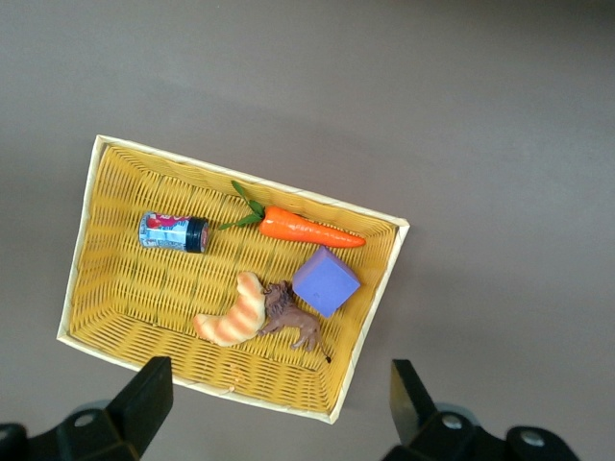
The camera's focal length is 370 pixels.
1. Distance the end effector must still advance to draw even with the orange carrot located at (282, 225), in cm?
Around 32.2cm to go.
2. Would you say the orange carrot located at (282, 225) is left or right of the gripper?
Left, that's it.
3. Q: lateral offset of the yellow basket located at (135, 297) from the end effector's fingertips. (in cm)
23.4cm to the left to line up with the yellow basket.
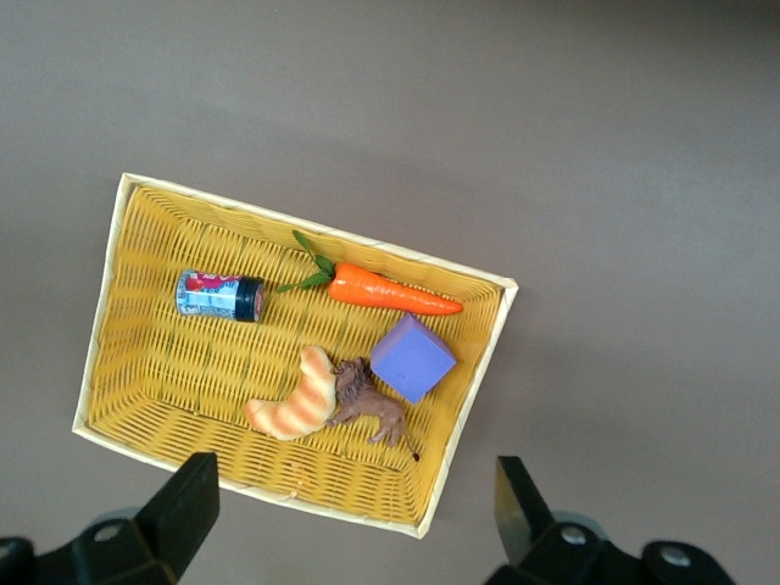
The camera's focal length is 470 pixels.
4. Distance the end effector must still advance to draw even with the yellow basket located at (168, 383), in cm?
Around 36.1cm to go.
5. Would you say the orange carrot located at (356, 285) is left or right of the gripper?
Left, that's it.
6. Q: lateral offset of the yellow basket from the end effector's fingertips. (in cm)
23.9cm to the left to line up with the yellow basket.
